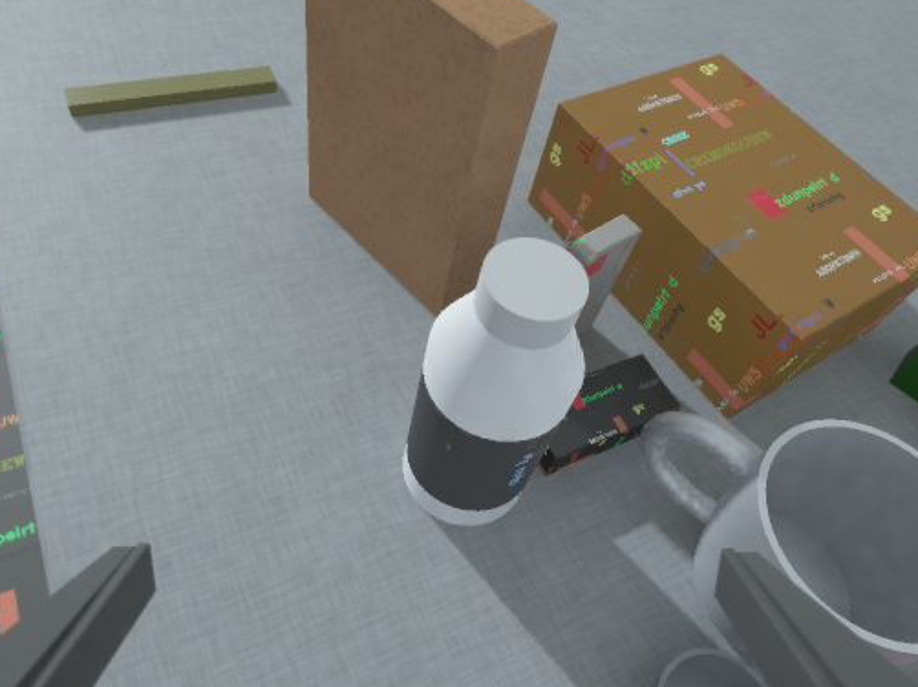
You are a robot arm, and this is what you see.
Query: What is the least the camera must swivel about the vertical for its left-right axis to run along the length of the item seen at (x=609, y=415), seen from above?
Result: 27°
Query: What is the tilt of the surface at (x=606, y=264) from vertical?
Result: 0°
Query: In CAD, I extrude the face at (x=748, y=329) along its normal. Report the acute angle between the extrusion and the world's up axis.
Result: 90°
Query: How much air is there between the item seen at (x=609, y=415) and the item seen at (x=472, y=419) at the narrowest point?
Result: 4 mm
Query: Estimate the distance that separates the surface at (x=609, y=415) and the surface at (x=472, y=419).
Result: 103 mm
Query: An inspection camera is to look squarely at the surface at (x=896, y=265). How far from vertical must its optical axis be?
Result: 0°
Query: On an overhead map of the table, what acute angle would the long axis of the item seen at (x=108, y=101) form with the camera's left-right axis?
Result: 24°
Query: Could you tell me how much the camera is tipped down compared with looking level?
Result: 53°
